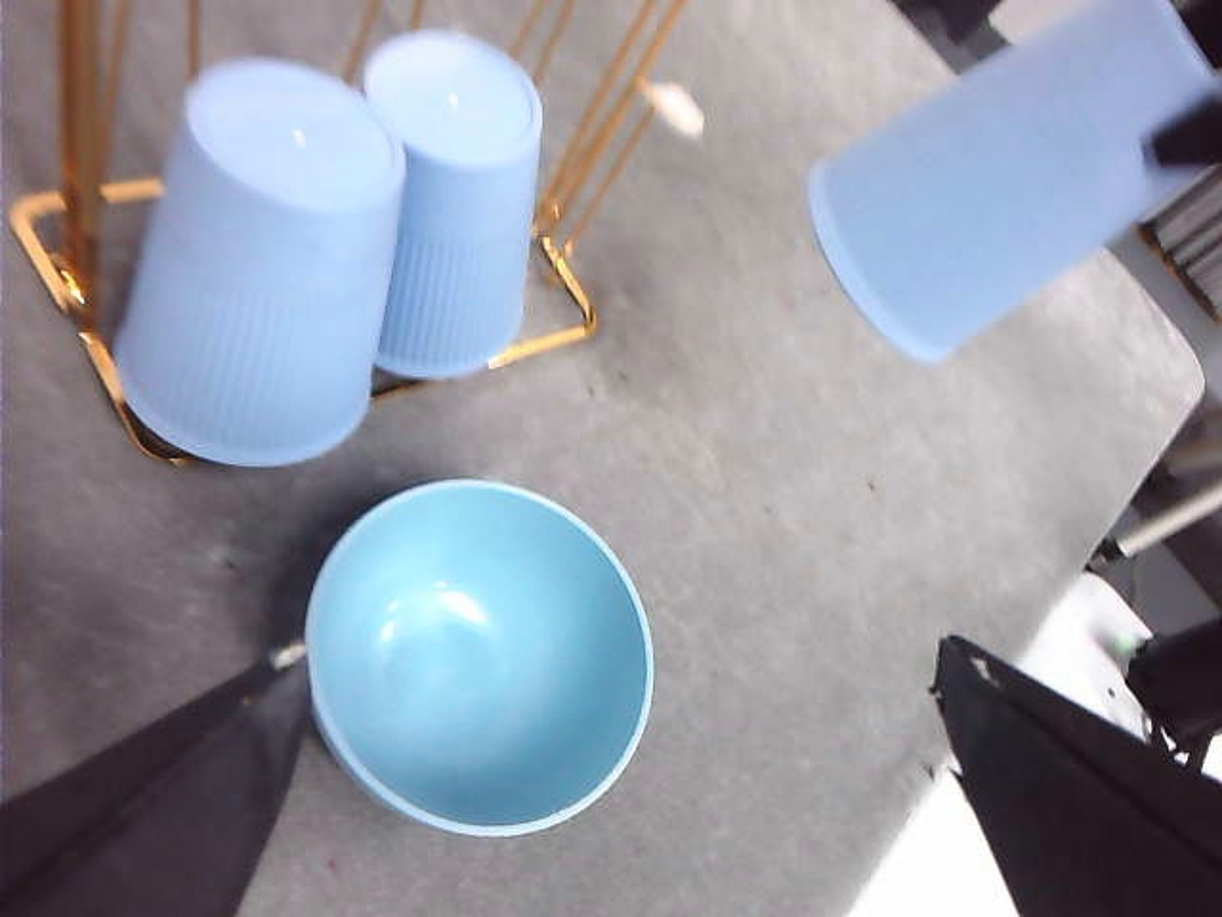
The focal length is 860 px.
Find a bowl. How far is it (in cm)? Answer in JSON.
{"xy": [478, 654], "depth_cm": 33.5}
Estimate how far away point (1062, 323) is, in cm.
72.7
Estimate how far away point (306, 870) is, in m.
0.283
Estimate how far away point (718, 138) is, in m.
0.622
